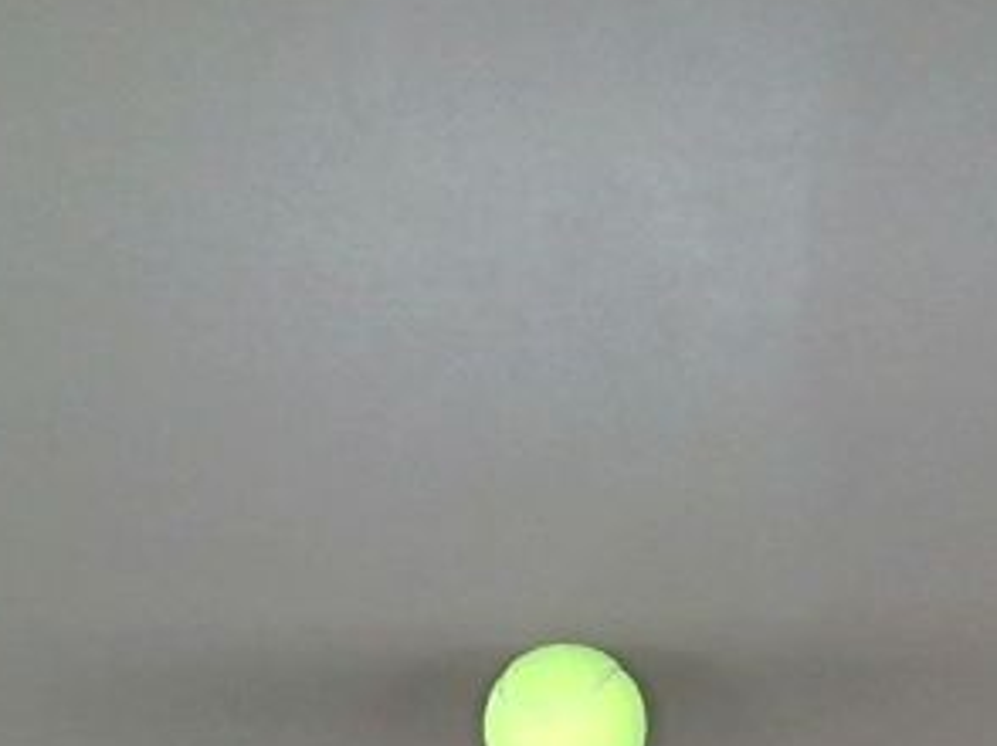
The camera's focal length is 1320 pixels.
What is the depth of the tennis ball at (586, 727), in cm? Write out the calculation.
True size ≈ 6.3 cm
Edges: (483, 727), (646, 727)
Size in the image = 646 − 483 = 163 px
Distance from the camera = focal length × true size / size in the image = 1320 × 6.3 / 163 = 51.0 cm
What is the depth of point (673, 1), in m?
0.52
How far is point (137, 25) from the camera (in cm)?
51.9
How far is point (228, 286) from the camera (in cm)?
53.2
